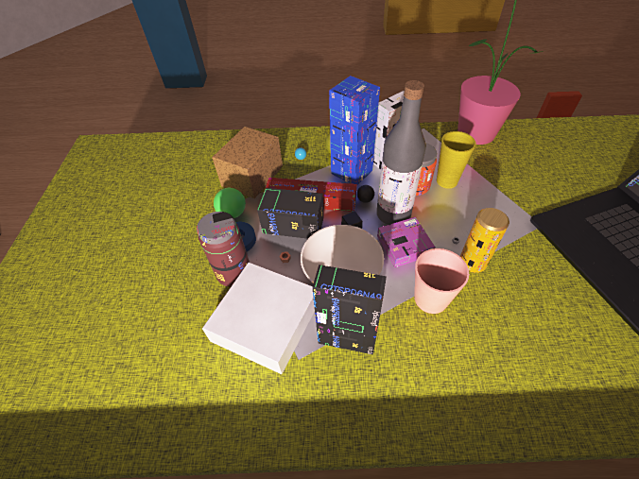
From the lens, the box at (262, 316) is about 63.9 cm away.
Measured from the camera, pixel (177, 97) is 234.9 cm away.
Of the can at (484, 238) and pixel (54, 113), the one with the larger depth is pixel (54, 113).
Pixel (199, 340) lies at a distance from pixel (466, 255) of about 50.6 cm.
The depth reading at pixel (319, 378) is 62.5 cm.
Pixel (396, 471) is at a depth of 109.5 cm.
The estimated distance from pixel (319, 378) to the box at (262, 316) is 13.5 cm.
